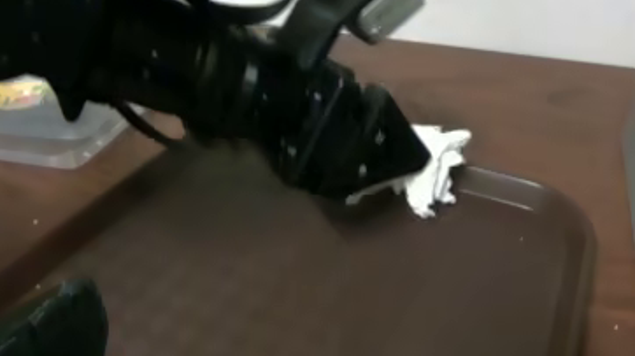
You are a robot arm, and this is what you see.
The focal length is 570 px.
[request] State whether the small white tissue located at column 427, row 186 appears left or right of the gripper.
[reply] To grasp the small white tissue located at column 427, row 186, the jaws have to slide right.
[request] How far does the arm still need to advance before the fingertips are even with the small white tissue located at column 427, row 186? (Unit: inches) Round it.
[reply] The small white tissue located at column 427, row 186 lies ahead of the gripper tips, along the gripper axis, by 10 in.
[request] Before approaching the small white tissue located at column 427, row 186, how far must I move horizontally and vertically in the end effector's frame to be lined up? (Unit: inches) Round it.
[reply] The alignment correction needed for the small white tissue located at column 427, row 186 in the tool frame is 1 in right and 5 in down.
